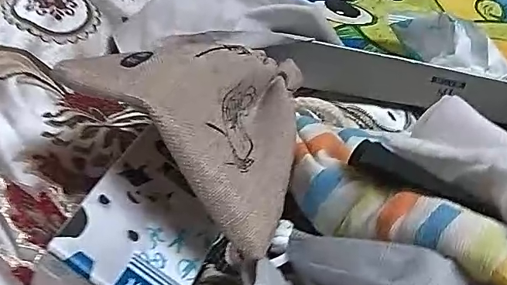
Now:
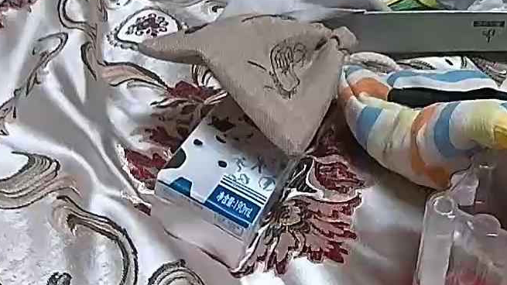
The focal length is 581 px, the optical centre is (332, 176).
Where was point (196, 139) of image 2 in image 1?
[101, 195]
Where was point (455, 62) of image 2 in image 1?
[398, 117]
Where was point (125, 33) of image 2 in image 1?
[23, 8]
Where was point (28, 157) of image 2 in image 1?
out of view
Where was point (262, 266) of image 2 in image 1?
out of view
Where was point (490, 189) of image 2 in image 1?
out of view
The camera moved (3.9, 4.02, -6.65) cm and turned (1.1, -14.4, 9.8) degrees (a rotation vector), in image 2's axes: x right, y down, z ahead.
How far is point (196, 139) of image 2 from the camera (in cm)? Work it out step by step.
In image 1: (101, 195)
Lens distortion: too large to triangulate
Depth by eye ≈ 29.3 cm
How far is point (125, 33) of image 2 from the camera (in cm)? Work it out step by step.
In image 1: (23, 8)
Lens distortion: too large to triangulate
Depth by eye ≈ 42.9 cm
